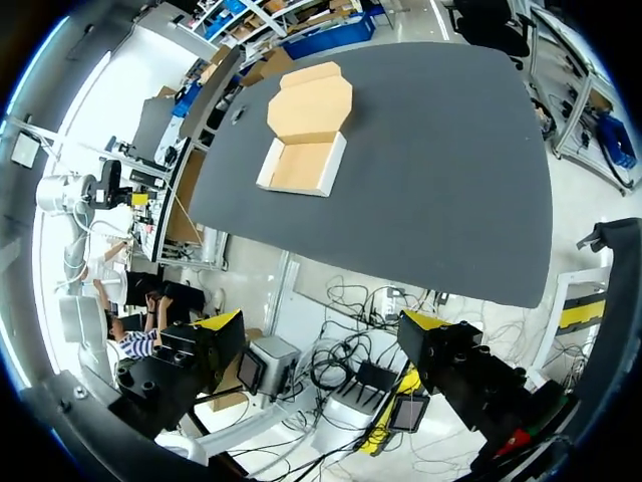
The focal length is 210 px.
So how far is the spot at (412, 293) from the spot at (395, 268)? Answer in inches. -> 28.4
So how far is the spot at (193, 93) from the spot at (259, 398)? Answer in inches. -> 111.5
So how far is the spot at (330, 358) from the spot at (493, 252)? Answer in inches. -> 39.0
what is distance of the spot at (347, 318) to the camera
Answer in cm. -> 105.7
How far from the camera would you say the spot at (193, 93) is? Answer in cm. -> 156.9
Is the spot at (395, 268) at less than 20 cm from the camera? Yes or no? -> no
